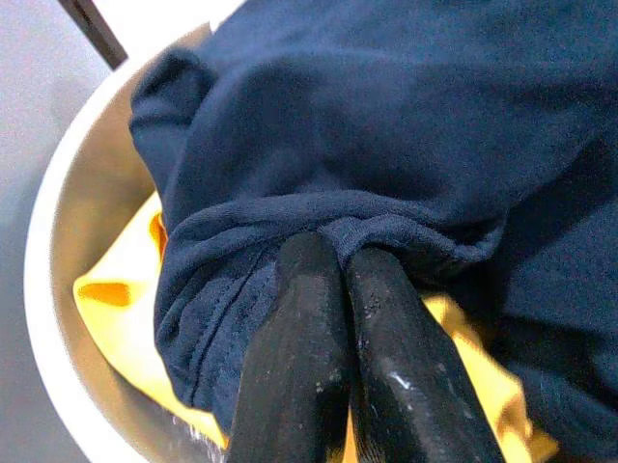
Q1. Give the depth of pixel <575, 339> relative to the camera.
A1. 9.4 centimeters.

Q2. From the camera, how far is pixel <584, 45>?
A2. 7.3 centimeters.

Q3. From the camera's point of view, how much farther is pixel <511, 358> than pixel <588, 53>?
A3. 3.7 centimeters.

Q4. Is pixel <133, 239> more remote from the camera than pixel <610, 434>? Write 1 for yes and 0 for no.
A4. 1

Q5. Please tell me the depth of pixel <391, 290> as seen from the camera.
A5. 6.6 centimeters.

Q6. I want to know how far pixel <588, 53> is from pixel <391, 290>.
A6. 5.9 centimeters.

